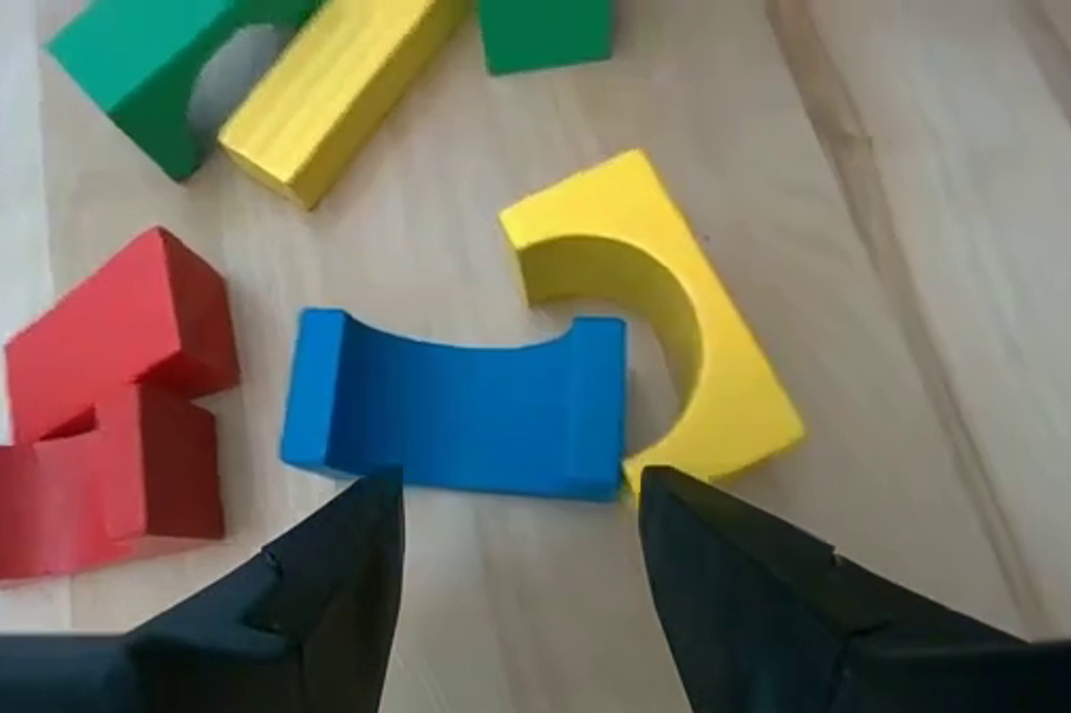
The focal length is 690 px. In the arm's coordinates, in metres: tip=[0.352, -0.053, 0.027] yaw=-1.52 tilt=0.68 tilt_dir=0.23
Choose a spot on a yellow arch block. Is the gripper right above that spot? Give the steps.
Yellow arch block: at (656, 319)
Where the gripper would land: (532, 530)
Error right in the image ≈ 0.027 m
Error up in the image ≈ 0.041 m
Image right, in the arm's axes = (cos(yaw), sin(yaw)) = (cos(-1.52), sin(-1.52)) = (0.051, -0.999)
Image up, in the arm's axes = (-sin(yaw), cos(yaw)) = (0.999, 0.051)
Move = error right × image right + error up × image up = 0.027 × (0.051, -0.999) + 0.041 × (0.999, 0.051) = (0.042, -0.025) m
Goal = tip + move = (0.352, -0.053) + (0.042, -0.025) = (0.394, -0.078) m
Distance to move = √(0.042² + (-0.025)²) = 0.049 m
Lined up (within 0.02 m)? 0.049 ≥ 0.02, so no
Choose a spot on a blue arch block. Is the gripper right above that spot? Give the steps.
Blue arch block: at (454, 404)
Where the gripper would land: (532, 530)
Error right in the image ≈ -0.014 m
Error up in the image ≈ 0.024 m
Image right, in the arm's axes = (cos(yaw), sin(yaw)) = (cos(-1.52), sin(-1.52)) = (0.051, -0.999)
Image up, in the arm's axes = (-sin(yaw), cos(yaw)) = (0.999, 0.051)
Move = error right × image right + error up × image up = -0.014 × (0.051, -0.999) + 0.024 × (0.999, 0.051) = (0.023, 0.015) m
Goal = tip + move = (0.352, -0.053) + (0.023, 0.015) = (0.375, -0.038) m
Distance to move = √(0.023² + 0.015²) = 0.027 m
Lined up (within 0.02 m)? 0.027 ≥ 0.02, so no
